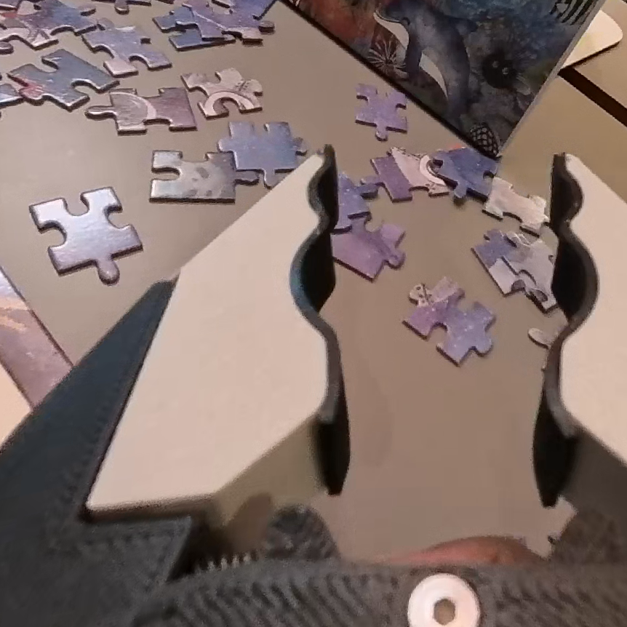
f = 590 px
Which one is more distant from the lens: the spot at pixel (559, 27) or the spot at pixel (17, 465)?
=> spot at pixel (559, 27)
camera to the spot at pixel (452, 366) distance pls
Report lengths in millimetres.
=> 223
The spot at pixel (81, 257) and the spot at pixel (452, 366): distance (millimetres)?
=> 137
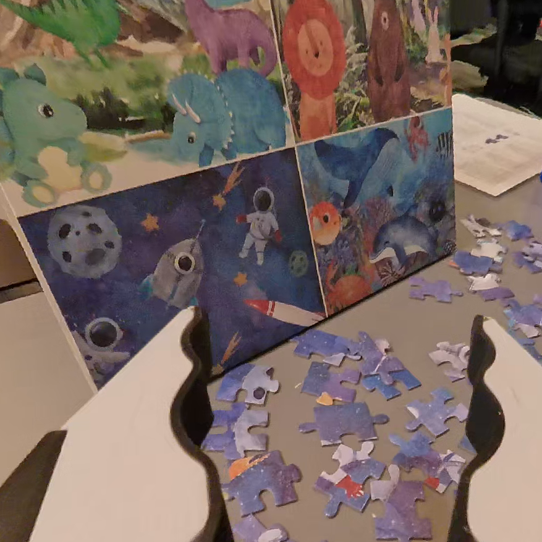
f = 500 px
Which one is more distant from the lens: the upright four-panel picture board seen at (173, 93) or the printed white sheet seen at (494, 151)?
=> printed white sheet
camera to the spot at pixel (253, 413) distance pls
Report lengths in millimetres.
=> 271
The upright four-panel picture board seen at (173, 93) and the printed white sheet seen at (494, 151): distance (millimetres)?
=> 477
